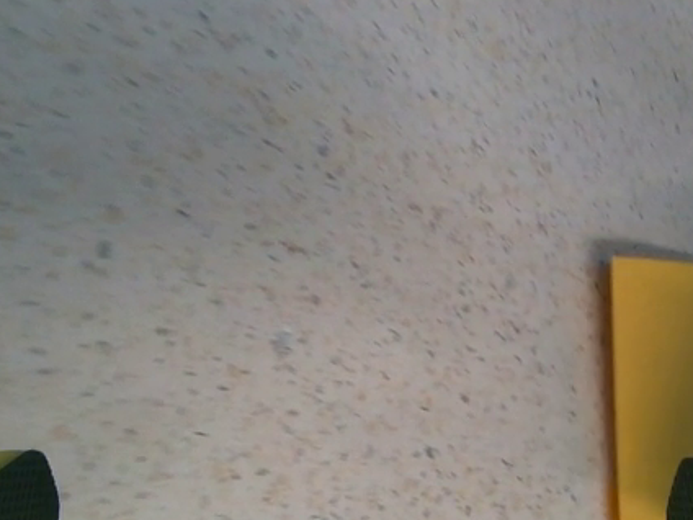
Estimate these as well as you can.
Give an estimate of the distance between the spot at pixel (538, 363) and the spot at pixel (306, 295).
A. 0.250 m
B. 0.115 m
B
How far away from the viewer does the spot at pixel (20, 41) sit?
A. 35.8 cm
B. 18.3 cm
B
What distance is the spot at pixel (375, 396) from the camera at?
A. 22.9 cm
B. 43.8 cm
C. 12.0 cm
A
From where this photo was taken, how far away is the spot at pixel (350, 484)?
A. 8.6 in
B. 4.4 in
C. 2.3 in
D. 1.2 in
A
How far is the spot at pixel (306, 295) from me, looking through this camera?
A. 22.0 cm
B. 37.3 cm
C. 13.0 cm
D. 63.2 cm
A
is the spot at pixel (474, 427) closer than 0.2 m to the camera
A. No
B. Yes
A
